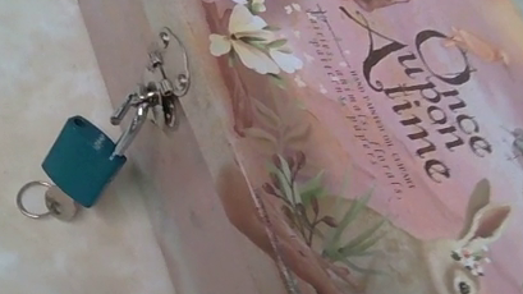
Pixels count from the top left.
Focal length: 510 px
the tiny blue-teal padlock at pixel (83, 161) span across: 0.024 m
